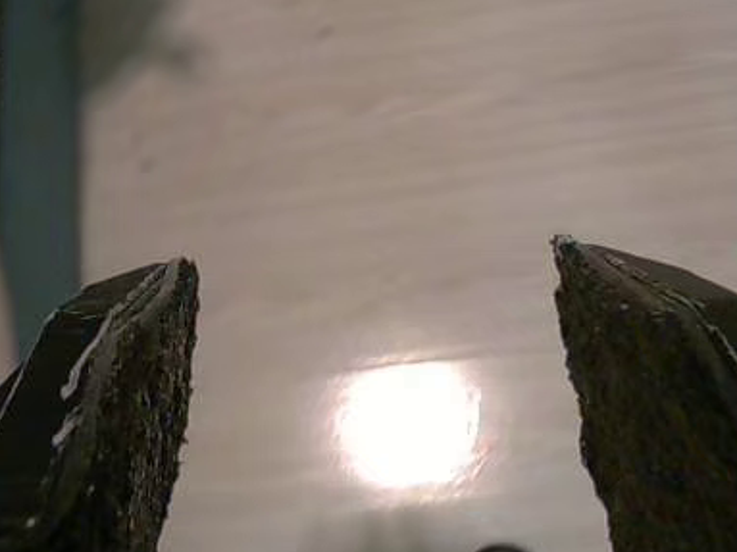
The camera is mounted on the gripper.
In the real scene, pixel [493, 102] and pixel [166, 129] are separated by 34.2 centimeters, point to point.
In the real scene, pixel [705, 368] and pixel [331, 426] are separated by 64.5 centimeters, point to point.
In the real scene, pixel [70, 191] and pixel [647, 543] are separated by 74.2 centimeters, point to point.
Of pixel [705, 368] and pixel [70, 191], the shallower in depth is pixel [705, 368].
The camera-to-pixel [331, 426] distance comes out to 70.2 centimeters.
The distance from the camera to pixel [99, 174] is 80.0 centimeters.
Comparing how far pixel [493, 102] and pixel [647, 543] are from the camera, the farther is pixel [493, 102].
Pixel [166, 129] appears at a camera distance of 79.9 centimeters.
